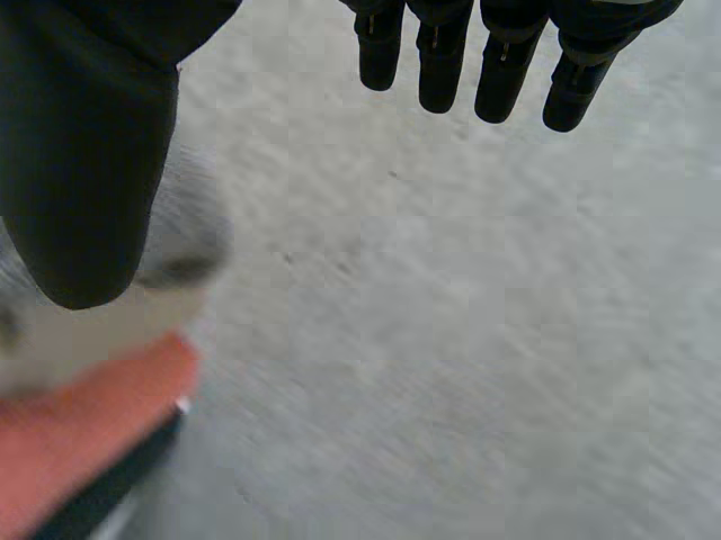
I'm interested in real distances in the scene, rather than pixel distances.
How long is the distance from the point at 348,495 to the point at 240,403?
0.679 feet

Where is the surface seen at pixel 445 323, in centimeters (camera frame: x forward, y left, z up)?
(62.9, -12.6, -8.1)

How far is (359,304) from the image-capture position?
608 millimetres

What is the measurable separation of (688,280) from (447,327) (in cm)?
39.4

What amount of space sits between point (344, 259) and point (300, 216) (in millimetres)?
81

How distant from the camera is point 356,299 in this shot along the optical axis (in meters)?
0.607

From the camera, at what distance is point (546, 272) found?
644mm

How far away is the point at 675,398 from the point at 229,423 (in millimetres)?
685

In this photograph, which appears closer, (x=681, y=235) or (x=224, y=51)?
(x=224, y=51)

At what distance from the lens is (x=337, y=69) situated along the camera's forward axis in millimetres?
575

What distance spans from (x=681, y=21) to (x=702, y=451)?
0.667m

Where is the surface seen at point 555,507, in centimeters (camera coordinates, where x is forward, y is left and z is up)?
(68.4, -31.0, -37.7)

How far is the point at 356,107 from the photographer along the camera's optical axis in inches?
22.95

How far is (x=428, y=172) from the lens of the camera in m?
0.605

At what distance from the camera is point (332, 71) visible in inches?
22.60

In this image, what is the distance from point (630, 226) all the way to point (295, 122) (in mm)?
511

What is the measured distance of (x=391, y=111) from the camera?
0.590 m

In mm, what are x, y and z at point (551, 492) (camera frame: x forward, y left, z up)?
(680, -301, -350)

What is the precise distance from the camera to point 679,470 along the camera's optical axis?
71.0 centimetres
